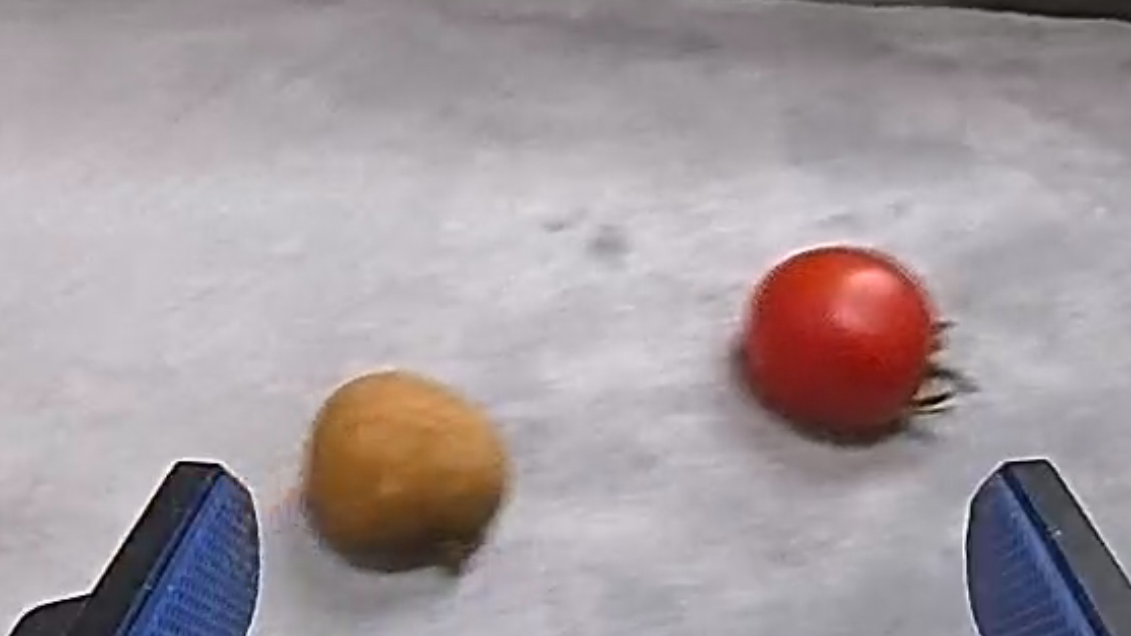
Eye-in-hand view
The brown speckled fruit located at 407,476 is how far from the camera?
Depth: 17 centimeters.

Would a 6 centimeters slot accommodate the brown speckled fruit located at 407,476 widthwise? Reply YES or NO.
YES.

